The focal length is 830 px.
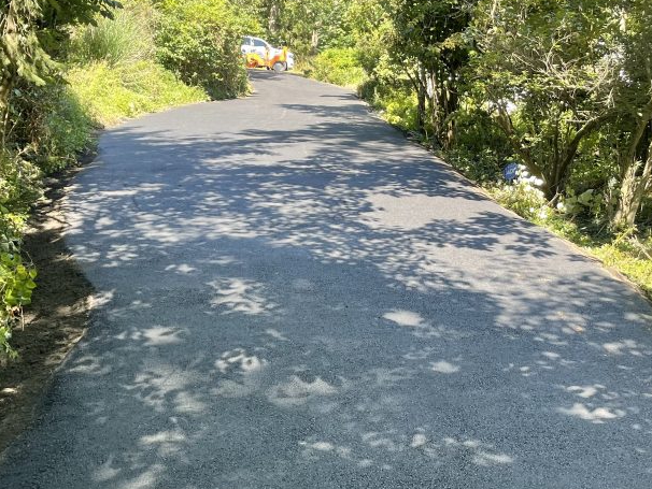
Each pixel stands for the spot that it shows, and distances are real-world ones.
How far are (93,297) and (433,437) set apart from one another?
12.8 feet

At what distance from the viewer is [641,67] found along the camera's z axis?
969 centimetres

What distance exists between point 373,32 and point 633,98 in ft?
43.9

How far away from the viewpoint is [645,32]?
9.29 metres

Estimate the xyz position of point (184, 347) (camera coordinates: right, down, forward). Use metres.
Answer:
(-1.05, 0.77, 6.30)

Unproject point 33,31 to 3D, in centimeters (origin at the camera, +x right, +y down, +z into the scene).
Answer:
(-287, -211, 838)

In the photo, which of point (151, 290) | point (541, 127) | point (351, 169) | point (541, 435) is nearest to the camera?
point (541, 435)

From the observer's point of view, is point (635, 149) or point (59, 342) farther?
point (635, 149)

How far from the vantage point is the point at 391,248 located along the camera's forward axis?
30.9 feet

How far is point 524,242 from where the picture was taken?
390 inches

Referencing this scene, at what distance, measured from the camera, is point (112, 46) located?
78.6ft

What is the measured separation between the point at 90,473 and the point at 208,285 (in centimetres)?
346

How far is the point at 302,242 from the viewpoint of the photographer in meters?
9.60

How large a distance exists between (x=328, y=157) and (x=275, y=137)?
130 inches

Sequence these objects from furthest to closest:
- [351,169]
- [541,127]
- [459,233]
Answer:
[351,169]
[541,127]
[459,233]

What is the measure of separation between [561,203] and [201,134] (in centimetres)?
950

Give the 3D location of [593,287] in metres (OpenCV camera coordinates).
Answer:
(2.61, 0.42, 7.92)

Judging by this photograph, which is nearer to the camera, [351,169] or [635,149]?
[635,149]

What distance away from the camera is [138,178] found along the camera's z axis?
13.4 meters

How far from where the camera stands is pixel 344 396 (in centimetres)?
540

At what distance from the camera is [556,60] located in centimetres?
1065

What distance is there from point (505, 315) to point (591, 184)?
615cm

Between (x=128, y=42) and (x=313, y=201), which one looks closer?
(x=313, y=201)
